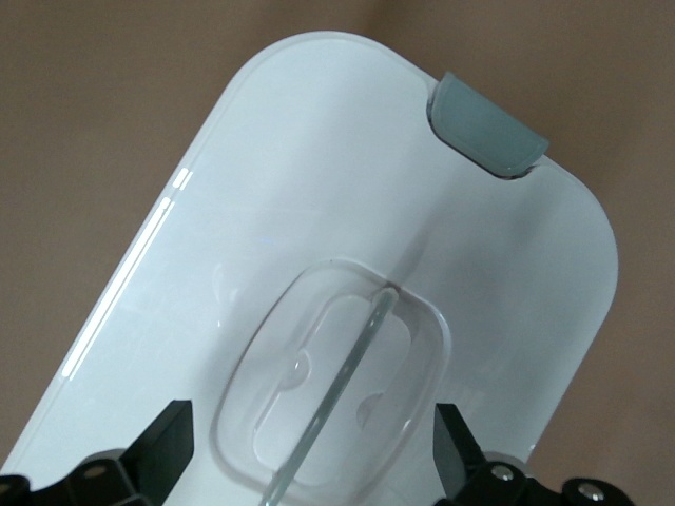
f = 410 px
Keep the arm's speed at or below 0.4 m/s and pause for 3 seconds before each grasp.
- how about the handle @ (340, 385), is it farther than 39 cm from the camera
= nope
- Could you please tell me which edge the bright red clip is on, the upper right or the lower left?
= The clip is on the upper right edge, but it is grey-green rather than bright red.
- between the lid @ (317, 190) and the surface at (606, 475) which is further from camera
= surface at (606, 475)
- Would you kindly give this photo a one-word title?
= Lid
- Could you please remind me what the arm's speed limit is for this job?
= The arm's speed limit is 0.4 m/s.
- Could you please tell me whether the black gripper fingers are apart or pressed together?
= They are apart
